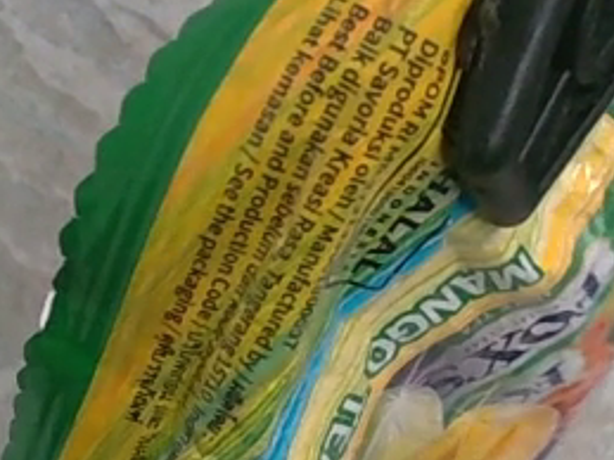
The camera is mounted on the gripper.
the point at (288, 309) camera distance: 79mm
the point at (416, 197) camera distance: 78mm
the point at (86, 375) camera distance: 81mm
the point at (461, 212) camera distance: 82mm
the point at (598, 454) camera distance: 335mm
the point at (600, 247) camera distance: 97mm
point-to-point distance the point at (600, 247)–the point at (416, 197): 29mm
